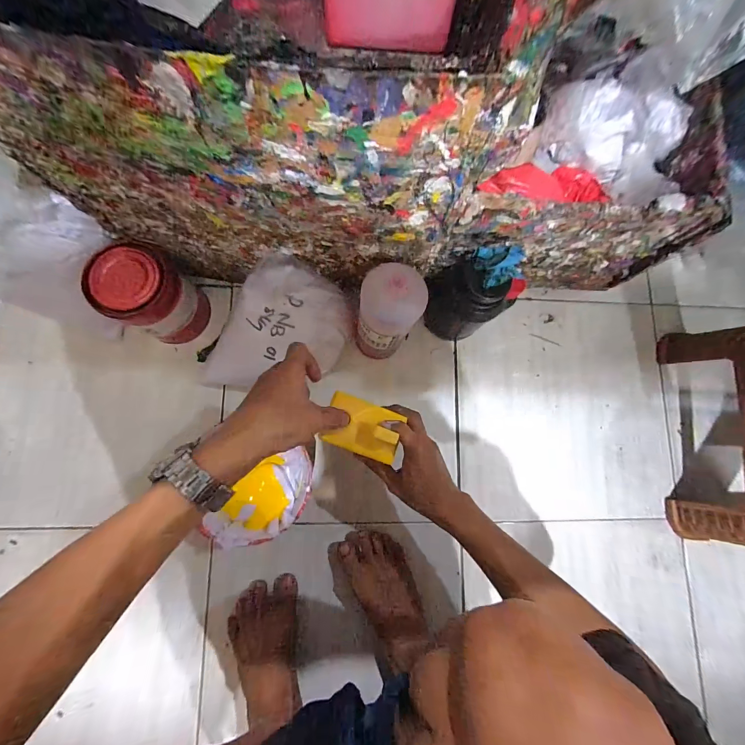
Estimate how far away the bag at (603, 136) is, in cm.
41.9
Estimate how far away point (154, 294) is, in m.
0.45
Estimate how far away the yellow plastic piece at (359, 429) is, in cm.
37.1
